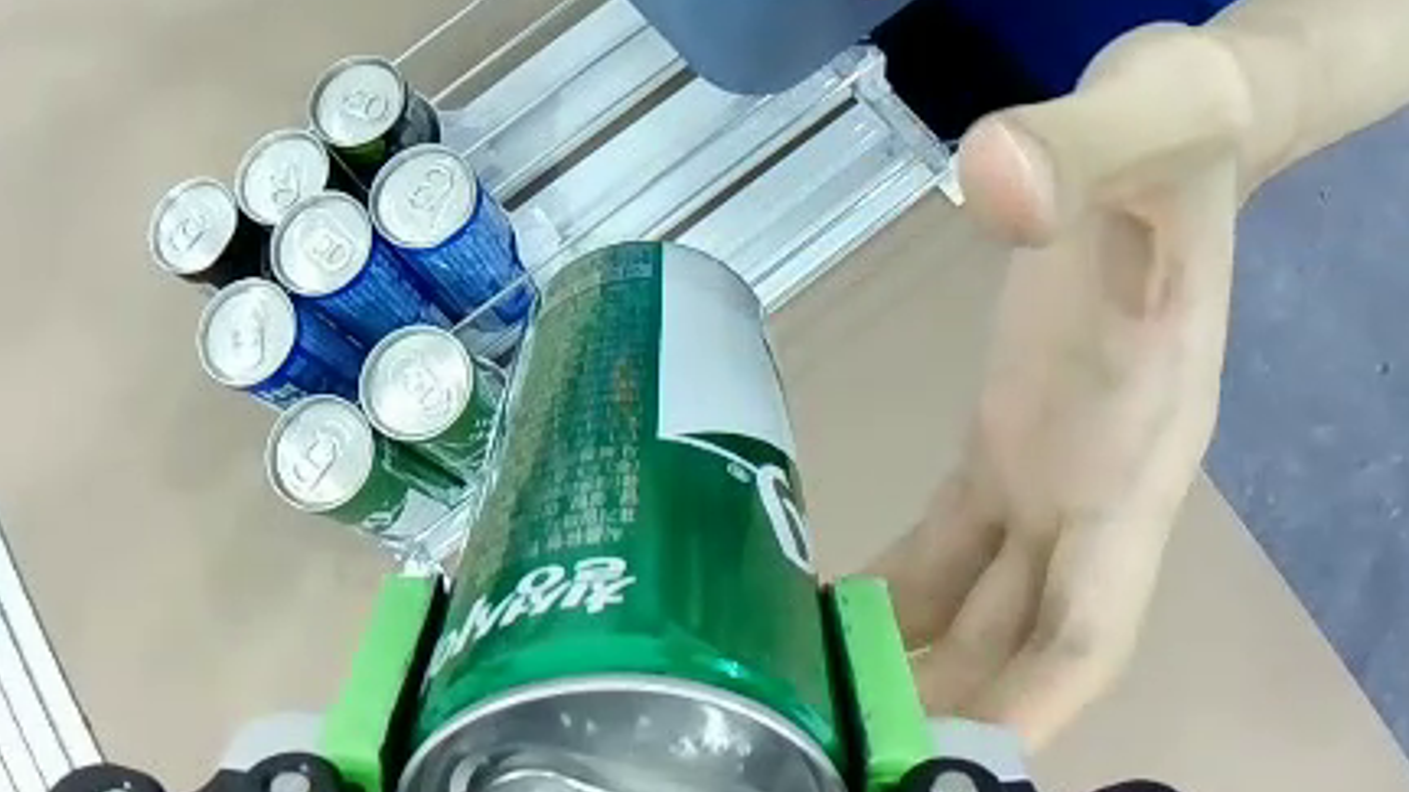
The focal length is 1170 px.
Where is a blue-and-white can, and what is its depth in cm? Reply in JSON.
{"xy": [334, 262], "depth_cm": 53.0}
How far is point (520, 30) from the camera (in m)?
0.717
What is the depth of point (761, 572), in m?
0.133
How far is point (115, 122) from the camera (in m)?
0.759
